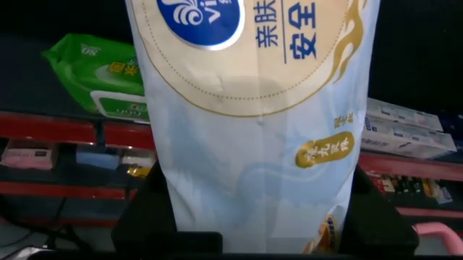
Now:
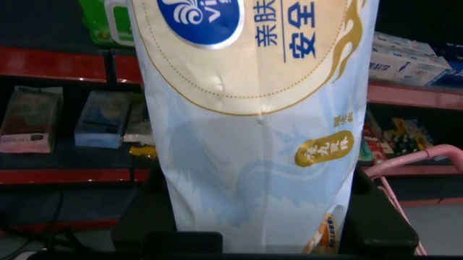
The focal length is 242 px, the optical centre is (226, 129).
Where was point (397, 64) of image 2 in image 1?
[397, 143]
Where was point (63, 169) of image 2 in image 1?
[63, 185]
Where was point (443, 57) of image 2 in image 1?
[451, 134]
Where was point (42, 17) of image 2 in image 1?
[38, 77]
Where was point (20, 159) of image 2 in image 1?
[24, 173]
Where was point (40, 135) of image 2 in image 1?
[43, 151]
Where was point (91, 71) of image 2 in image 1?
[81, 136]
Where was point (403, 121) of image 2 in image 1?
hidden
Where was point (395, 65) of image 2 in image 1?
[394, 143]
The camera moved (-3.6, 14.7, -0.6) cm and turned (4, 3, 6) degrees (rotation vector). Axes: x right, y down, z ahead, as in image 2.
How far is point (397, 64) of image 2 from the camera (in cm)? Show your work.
Match in image 1: (397, 143)
Lens distortion: small
With the camera's turn undone = (397, 143) rotated by (-4, -3, -6) degrees = (381, 142)
Disparity in y = 142 - 64 = 78 px
Pixels from centre = 142 - 129 = 13 px
Depth = (focal length * move down - pixels from centre * move ahead) / disparity = (242 * 14.7 - 13 * (-0.6)) / 78 = (3557.4 - (-7.8)) / 78 = 3565.2 / 78 = 45.7 cm
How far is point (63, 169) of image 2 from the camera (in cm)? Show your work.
Match in image 1: (63, 185)
Lens distortion: small
With the camera's turn undone = (63, 185) rotated by (-4, -3, -6) degrees = (48, 224)
Disparity in y = 224 - 169 = 55 px
Pixels from centre = 224 - 129 = 95 px
Depth = (focal length * move down - pixels from centre * move ahead) / disparity = (242 * 14.7 - 95 * (-0.6)) / 55 = (3557.4 - (-57)) / 55 = 3614.4 / 55 = 65.7 cm
